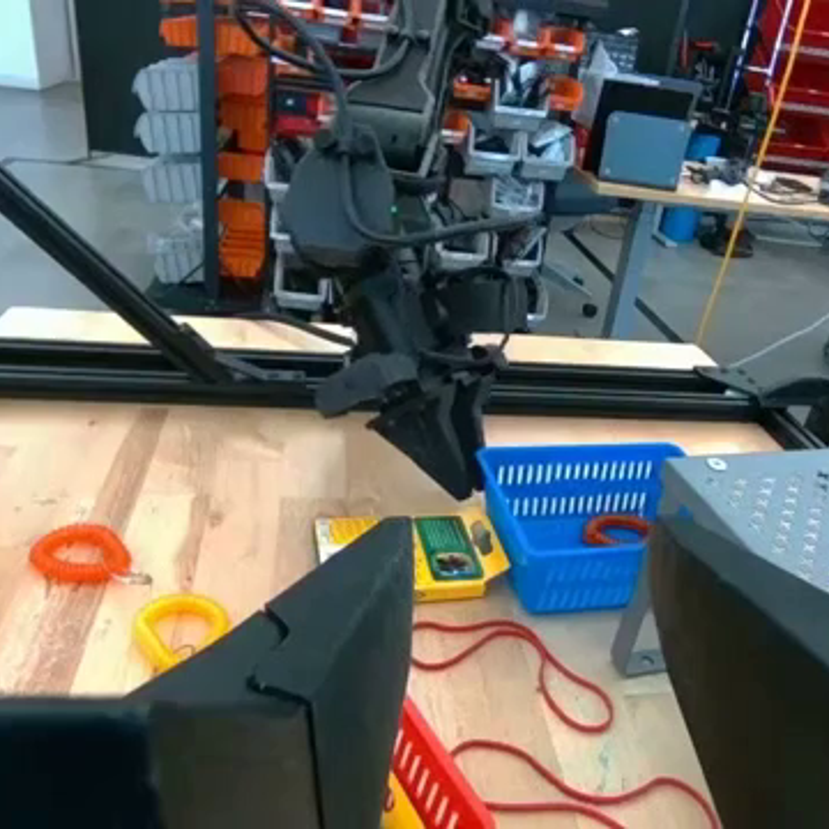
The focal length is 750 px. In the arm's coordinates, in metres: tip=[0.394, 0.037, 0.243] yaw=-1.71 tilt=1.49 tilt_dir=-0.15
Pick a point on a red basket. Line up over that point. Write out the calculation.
Red basket: pixel (440, 793)
Spot straight below the gripper: below the image
Error right in the image ≈ -0.001 m
Error up in the image ≈ 0.103 m
Image right, in the arm's axes = (cos(yaw), sin(yaw)) = (cos(-1.71), sin(-1.71)) = (-0.139, -0.990)
Image up, in the arm's axes = (-sin(yaw), cos(yaw)) = (0.990, -0.139)
Move = error right × image right + error up × image up = -0.001 × (-0.139, -0.990) + 0.103 × (0.990, -0.139) = (0.102, -0.013) m
Target = tip + move = (0.394, 0.037) + (0.102, -0.013) = (0.496, 0.024) m
Length of the move = √(0.102² + (-0.013)²) = 0.103 m
Lined up before moving (within 0.02 m)? 0.103 ≥ 0.02, so no
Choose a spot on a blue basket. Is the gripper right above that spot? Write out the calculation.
Blue basket: pixel (553, 484)
Spot straight below the gripper: below the image
Error right in the image ≈ 0.073 m
Error up in the image ≈ 0.359 m
Image right, in the arm's axes = (cos(yaw), sin(yaw)) = (cos(-1.71), sin(-1.71)) = (-0.139, -0.990)
Image up, in the arm's axes = (-sin(yaw), cos(yaw)) = (0.990, -0.139)
Move = error right × image right + error up × image up = 0.073 × (-0.139, -0.990) + 0.359 × (0.990, -0.139) = (0.345, -0.122) m
Target = tip + move = (0.394, 0.037) + (0.345, -0.122) = (0.739, -0.085) m
Length of the move = √(0.345² + (-0.122)²) = 0.366 m
Lined up (within 0.02 m)? 0.366 ≥ 0.02, so no
